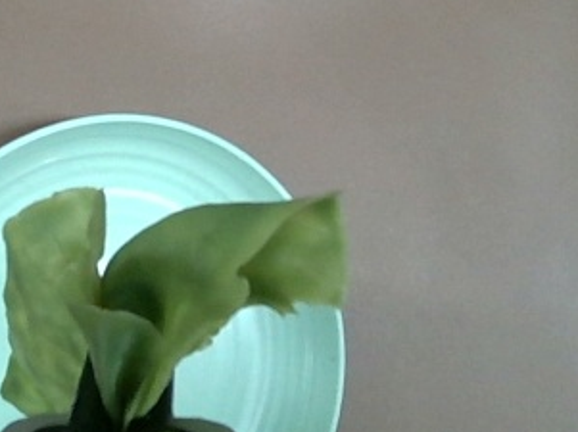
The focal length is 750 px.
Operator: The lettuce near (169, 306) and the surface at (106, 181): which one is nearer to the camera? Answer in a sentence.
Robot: Between the lettuce near (169, 306) and the surface at (106, 181), the one closer to the camera is the lettuce near (169, 306).
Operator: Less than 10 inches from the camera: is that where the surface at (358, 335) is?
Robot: no
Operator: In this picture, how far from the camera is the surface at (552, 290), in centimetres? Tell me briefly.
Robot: The depth of the surface at (552, 290) is 45.1 centimetres.
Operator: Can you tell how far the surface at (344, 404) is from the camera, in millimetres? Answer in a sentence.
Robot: In camera coordinates, the surface at (344, 404) has a depth of 372 millimetres.
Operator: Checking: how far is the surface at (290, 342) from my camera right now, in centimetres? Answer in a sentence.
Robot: The distance from the camera to the surface at (290, 342) is 34.2 centimetres.
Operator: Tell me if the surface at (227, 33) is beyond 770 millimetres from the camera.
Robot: no
